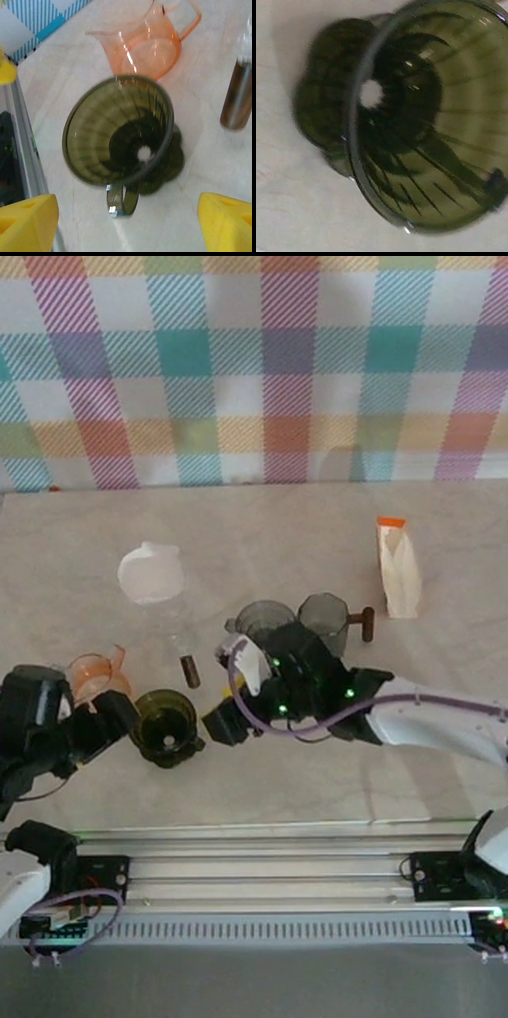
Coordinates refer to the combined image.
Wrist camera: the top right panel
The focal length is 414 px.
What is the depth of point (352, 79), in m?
0.156
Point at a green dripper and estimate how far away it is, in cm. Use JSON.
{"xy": [428, 109], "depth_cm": 23.6}
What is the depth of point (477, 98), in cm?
21.9
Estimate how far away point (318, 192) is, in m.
0.235
